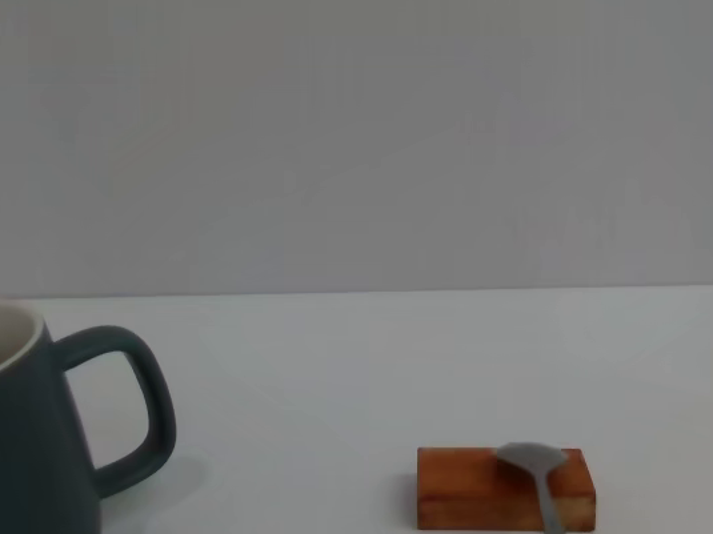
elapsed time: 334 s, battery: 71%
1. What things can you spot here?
There is a dark mug, a reddish-brown block and a grey spoon on a white surface.
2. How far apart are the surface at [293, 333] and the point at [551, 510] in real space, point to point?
207 millimeters.
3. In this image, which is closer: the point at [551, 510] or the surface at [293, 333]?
The point at [551, 510].
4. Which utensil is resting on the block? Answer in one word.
Spoon
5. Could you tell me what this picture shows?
A dark mug stands at the left of a white tabletop, with a metallic-looking spoon lying across a wooden-looking block to the right and a plain grey wall behind.
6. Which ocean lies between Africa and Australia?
The Indian Ocean lies between Africa and Australia.
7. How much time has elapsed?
334 seconds
